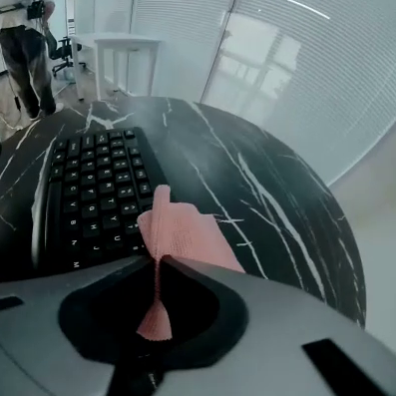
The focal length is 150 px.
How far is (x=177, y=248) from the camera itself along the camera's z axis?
0.119 meters

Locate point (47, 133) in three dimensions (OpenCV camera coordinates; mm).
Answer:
(-242, -104, 154)

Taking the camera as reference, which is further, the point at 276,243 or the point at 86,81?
the point at 86,81

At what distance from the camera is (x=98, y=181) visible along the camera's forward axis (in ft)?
0.448

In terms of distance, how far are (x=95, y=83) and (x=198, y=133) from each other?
8.113 feet

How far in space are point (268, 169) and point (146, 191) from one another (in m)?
0.241

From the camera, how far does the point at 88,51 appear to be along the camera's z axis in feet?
4.557

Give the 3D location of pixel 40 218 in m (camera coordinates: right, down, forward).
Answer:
(-0.164, 0.028, 0.106)

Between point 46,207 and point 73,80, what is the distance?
2790mm

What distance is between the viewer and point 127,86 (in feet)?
4.574

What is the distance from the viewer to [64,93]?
121.8 cm

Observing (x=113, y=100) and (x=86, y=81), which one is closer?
(x=113, y=100)

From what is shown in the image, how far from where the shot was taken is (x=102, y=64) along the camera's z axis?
680 mm

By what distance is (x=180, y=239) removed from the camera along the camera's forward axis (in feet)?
0.398

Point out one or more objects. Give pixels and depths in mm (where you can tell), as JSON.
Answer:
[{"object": "keys", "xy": [92, 193], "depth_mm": 126}, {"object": "person", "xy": [22, 24]}, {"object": "cloth", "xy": [181, 226], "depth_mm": 125}]

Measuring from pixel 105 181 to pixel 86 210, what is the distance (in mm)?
37

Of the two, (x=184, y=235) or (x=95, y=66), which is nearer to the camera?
(x=184, y=235)

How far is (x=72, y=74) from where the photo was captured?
1377mm
